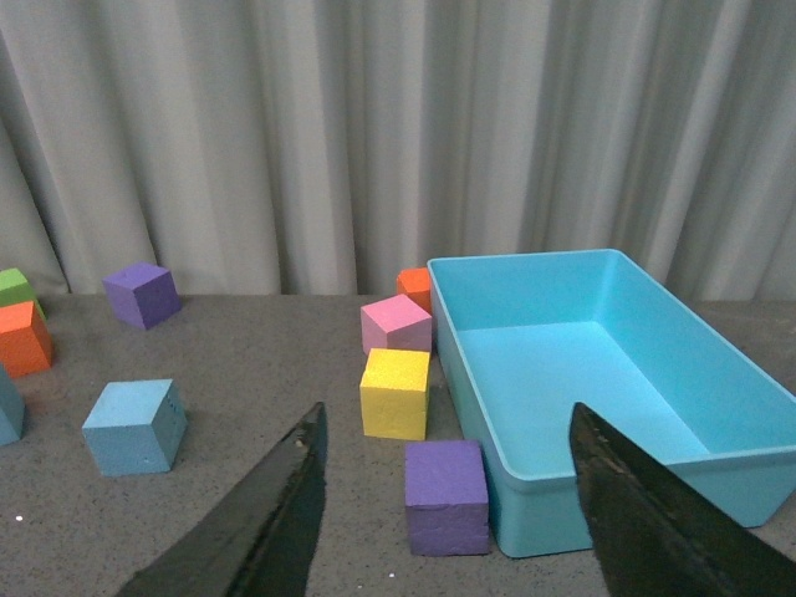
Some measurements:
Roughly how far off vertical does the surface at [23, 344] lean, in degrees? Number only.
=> 0
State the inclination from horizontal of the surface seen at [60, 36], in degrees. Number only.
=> 88
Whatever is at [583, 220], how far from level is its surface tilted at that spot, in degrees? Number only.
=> 88
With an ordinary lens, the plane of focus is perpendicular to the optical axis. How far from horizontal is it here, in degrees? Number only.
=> 60
